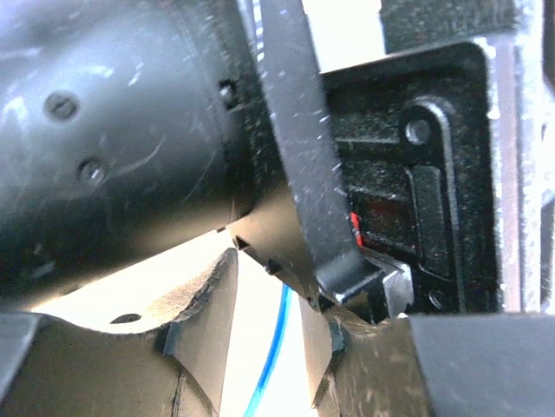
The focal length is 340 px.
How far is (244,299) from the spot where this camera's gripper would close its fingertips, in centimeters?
5.0

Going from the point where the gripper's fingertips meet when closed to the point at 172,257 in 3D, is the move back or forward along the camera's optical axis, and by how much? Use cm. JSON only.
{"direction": "forward", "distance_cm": 4.8}

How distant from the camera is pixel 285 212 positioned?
0.203 ft

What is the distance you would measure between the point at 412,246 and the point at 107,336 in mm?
51

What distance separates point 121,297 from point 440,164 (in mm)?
194

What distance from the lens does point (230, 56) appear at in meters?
0.054

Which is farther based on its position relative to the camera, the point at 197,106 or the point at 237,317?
the point at 237,317

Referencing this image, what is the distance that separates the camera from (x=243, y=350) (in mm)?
184

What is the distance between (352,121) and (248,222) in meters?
0.036

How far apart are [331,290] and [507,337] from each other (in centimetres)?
3.1

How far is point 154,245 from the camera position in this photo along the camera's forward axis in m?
0.067

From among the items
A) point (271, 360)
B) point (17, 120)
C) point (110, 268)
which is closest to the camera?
point (17, 120)

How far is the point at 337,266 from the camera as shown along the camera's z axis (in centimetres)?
6.2

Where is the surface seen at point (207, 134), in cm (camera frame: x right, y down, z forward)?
(-1.2, -1.3, 5.7)

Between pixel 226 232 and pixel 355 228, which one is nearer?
pixel 355 228

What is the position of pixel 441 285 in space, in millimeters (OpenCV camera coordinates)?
(29, 13, 60)

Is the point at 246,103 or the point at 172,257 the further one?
the point at 172,257

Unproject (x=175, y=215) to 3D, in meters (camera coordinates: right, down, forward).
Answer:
(-0.019, 0.001, 0.062)

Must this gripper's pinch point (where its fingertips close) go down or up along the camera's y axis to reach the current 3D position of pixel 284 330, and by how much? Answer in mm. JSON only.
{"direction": "down", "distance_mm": 44}

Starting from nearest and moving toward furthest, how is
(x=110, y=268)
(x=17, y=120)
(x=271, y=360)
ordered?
1. (x=17, y=120)
2. (x=110, y=268)
3. (x=271, y=360)

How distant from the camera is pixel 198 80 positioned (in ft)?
0.176

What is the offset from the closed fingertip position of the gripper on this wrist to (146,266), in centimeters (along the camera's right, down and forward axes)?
(-7.2, 1.3, 5.0)

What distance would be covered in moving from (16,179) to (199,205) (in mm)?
28

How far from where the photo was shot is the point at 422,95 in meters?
0.050

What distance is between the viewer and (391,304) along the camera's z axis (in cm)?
6.3

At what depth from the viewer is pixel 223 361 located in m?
0.110

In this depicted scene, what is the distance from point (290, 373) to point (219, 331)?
0.305 ft
